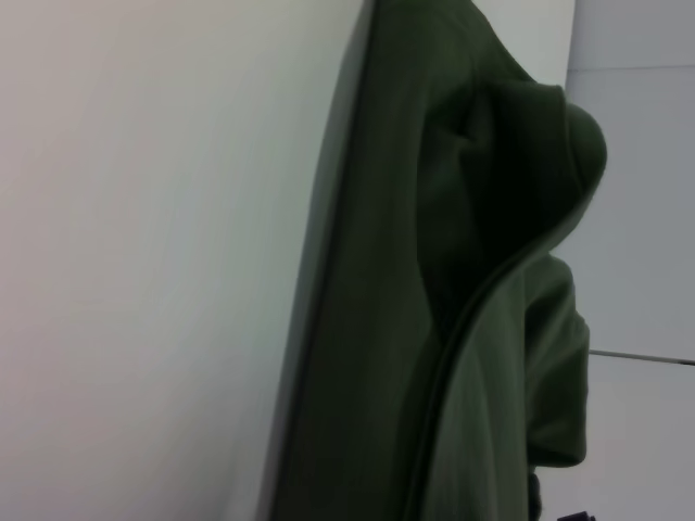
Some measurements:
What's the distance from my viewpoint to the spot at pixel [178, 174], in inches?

5.4 inches

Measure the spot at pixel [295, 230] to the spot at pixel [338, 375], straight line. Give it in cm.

4.2 centimetres

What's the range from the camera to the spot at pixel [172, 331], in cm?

13.9 centimetres

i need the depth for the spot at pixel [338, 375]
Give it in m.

0.184 metres

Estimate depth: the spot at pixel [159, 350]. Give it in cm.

13.6 centimetres

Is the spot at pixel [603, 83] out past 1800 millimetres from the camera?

Nope

